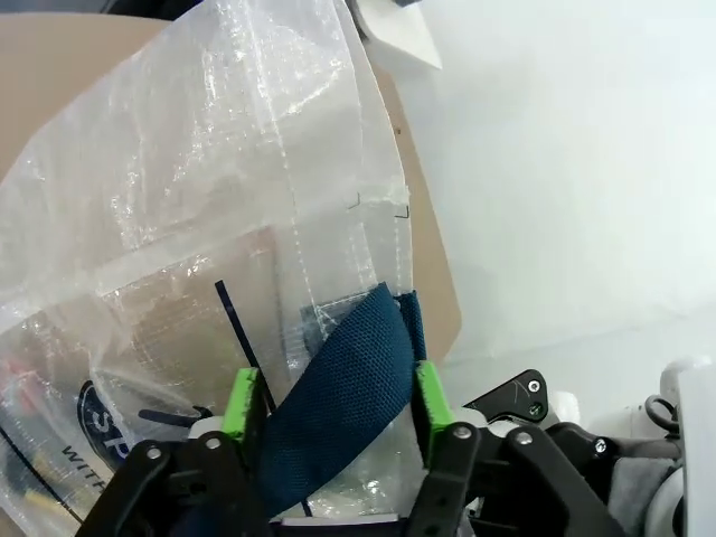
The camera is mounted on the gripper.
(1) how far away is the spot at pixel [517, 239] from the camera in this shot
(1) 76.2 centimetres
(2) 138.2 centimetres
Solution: (2) 138.2 centimetres
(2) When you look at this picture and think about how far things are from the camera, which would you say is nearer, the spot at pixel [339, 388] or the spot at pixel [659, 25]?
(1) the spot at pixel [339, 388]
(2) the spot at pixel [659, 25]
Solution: (1) the spot at pixel [339, 388]
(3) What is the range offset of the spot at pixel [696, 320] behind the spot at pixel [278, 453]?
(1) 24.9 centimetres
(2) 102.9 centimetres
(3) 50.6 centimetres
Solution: (2) 102.9 centimetres
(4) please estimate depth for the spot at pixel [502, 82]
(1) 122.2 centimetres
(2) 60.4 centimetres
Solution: (1) 122.2 centimetres
